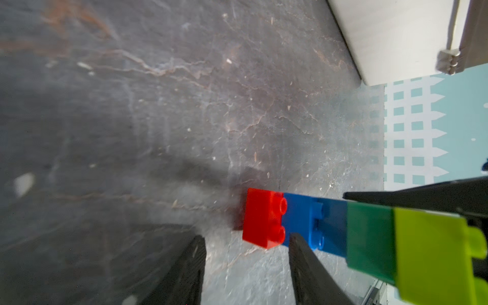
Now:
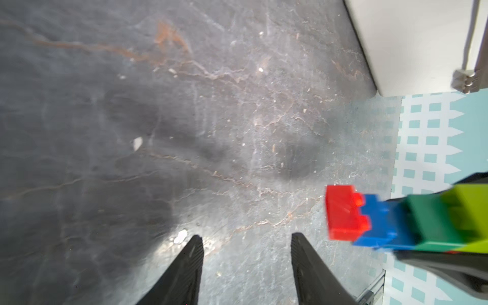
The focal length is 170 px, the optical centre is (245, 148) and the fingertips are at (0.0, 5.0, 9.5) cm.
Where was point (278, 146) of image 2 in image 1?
[261, 153]
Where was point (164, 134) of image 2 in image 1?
[78, 162]
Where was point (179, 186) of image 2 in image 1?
[116, 234]
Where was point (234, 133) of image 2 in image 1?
[199, 146]
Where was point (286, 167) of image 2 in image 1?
[273, 176]
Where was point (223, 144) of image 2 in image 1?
[183, 162]
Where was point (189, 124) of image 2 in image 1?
[125, 142]
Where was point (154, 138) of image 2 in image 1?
[58, 171]
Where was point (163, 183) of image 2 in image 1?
[84, 237]
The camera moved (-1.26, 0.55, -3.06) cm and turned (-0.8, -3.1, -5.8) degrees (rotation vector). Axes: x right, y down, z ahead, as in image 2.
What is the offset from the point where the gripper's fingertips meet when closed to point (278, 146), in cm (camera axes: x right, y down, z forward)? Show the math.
Same point in image 1: (261, 153)
Lens distortion: small
Corrected for the turn = (261, 153) rotated by (0.8, 3.1, 5.8) degrees = (270, 153)
Shift in x = 270 - 278 = -8 px, too small to triangulate
Depth ≈ 16.7 cm
Right of the camera = (x - centre x) × depth / focal length = (278 - 245) × 16.7 / 170 = 3.2 cm
Down from the camera = (y - centre y) × depth / focal length = (146 - 148) × 16.7 / 170 = -0.2 cm
From the fingertips = (right, down, depth) - fingertips = (3.2, -0.2, 16.7) - (0.0, 5.0, 9.5) = (3.2, -5.2, 7.2) cm
Would the fingertips close on that exact spot? no
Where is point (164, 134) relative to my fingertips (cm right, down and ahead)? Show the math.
Same point in image 1: (78, 162)
Lens distortion: small
Corrected for the turn = (78, 162) rotated by (0.8, 3.1, 5.8) degrees = (95, 143)
Shift in x = 95 - 164 = -69 px
Pixels from centre = 95 - 245 = -150 px
Depth = (focal length × move right - pixels from centre × move ahead) / shift = (170 × (-1.26) - (-150) × (-3.06)) / (-69) = (-214.2 - 459) / (-69) = -673.2 / (-69) = 9.8 cm
Right of the camera = (x - centre x) × depth / focal length = (164 - 245) × 9.8 / 170 = -4.7 cm
Down from the camera = (y - centre y) × depth / focal length = (134 - 148) × 9.8 / 170 = -0.8 cm
From the fingertips = (right, down, depth) - fingertips = (-4.7, -0.8, 9.8) - (0.0, 5.0, 9.5) = (-4.7, -5.8, 0.3) cm
Would the fingertips close on that exact spot? no
